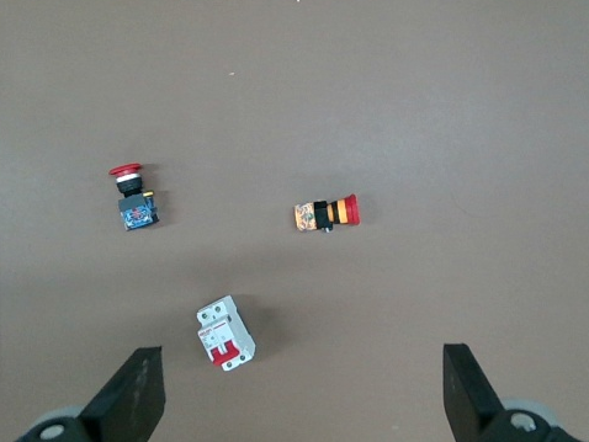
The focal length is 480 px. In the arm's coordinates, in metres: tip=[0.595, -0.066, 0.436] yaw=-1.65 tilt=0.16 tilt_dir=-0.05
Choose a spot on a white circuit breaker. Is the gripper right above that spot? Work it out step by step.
White circuit breaker: pixel (228, 344)
Going straight down, the gripper lands at: (324, 241)
Error right in the picture: about -0.109 m
Error up in the picture: about -0.108 m
Picture right, in the arm's axes = (cos(yaw), sin(yaw)) = (cos(-1.65), sin(-1.65)) = (-0.079, -0.997)
Picture up, in the arm's axes = (-sin(yaw), cos(yaw)) = (0.997, -0.079)
Move = error right * picture right + error up * picture up = -0.109 * (-0.079, -0.997) + (-0.108) * (0.997, -0.079) = (-0.099, 0.117) m
Goal = tip + move = (0.595, -0.066) + (-0.099, 0.117) = (0.496, 0.051) m
Length of the move = sqrt((-0.099)^2 + 0.117^2) = 0.153 m
Lined up (within 0.02 m)? 0.153 >= 0.02, so no
